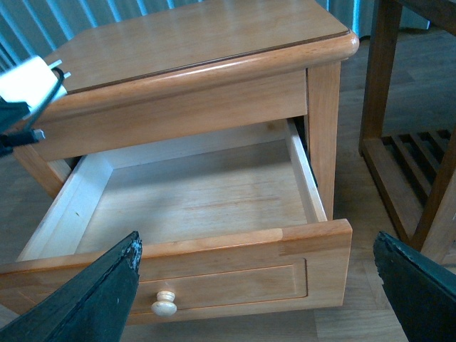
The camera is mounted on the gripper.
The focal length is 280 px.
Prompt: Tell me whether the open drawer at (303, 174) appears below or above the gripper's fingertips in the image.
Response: above

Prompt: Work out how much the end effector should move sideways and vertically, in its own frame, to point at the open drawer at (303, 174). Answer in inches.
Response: 3.1 right, then 3.8 down

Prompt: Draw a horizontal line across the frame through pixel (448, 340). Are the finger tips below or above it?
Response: above

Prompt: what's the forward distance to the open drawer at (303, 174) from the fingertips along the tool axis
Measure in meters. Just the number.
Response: 0.211

